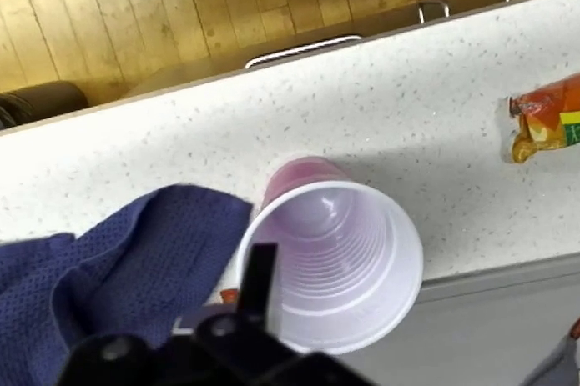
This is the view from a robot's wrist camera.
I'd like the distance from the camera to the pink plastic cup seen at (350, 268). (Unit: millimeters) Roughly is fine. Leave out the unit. 363
